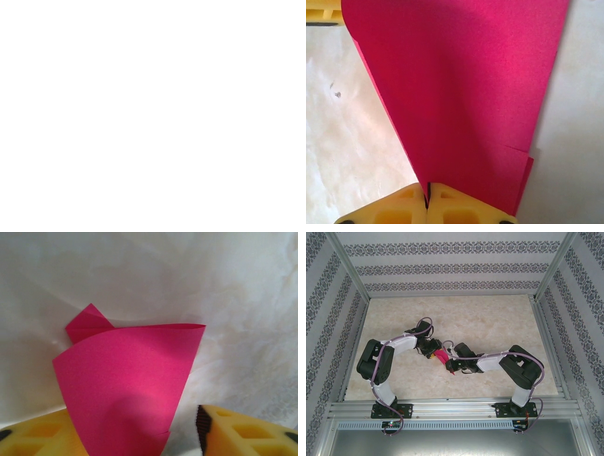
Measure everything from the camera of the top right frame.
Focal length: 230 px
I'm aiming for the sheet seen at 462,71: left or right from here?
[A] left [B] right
B
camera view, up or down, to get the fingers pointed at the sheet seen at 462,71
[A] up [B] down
A
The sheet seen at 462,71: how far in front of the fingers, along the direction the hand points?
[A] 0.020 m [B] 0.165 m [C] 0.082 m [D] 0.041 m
A
